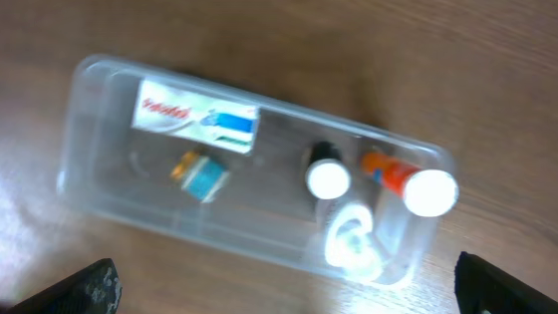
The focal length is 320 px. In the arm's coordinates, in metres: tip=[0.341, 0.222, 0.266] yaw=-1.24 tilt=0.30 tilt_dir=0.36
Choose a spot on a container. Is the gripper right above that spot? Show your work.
Container: at (258, 223)
Where the gripper would land: (277, 157)
Gap right in the picture ~ -0.022 m
Gap up in the picture ~ -0.078 m
Picture right, in the arm's axes = (cos(yaw), sin(yaw)) = (cos(-1.24), sin(-1.24)) = (0.325, -0.946)
Picture up, in the arm's axes = (-sin(yaw), cos(yaw)) = (0.946, 0.325)
Move = gap right * picture right + gap up * picture up = -0.022 * (0.325, -0.946) + (-0.078) * (0.946, 0.325) = (-0.081, -0.005) m
Goal = tip + move = (0.341, 0.222) + (-0.081, -0.005) = (0.260, 0.217) m
Distance to move = sqrt((-0.081)**2 + (-0.005)**2) = 0.081 m
Lined up (within 0.02 m)? 0.081 >= 0.02, so no
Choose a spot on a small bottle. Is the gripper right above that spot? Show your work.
Small bottle: at (426, 187)
Where the gripper would land: (277, 157)
Gap right in the picture ~ 0.106 m
Gap up in the picture ~ -0.002 m
Picture right, in the arm's axes = (cos(yaw), sin(yaw)) = (cos(-1.24), sin(-1.24)) = (0.325, -0.946)
Picture up, in the arm's axes = (-sin(yaw), cos(yaw)) = (0.946, 0.325)
Move = gap right * picture right + gap up * picture up = 0.106 * (0.325, -0.946) + (-0.002) * (0.946, 0.325) = (0.033, -0.101) m
Goal = tip + move = (0.341, 0.222) + (0.033, -0.101) = (0.374, 0.121) m
Distance to move = sqrt(0.033**2 + (-0.101)**2) = 0.106 m
Lined up (within 0.02 m)? 0.106 >= 0.02, so no
